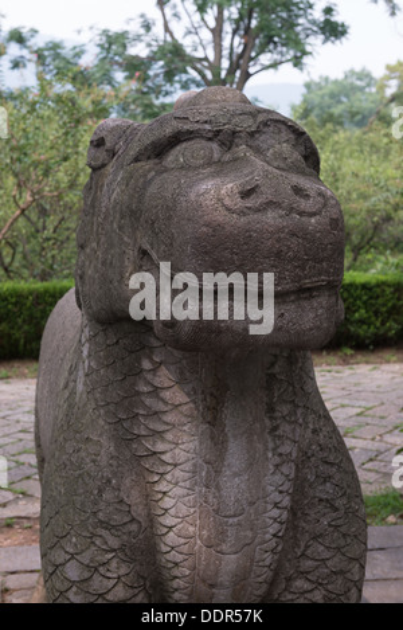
<question>Find the true width of the stone statue. (in meters) Leave out the unit.</question>
<answer>0.75</answer>
<question>Compute the depth of the stone statue in camera coordinates. (in meters) Leave out the unit.</question>
<answer>2.77</answer>
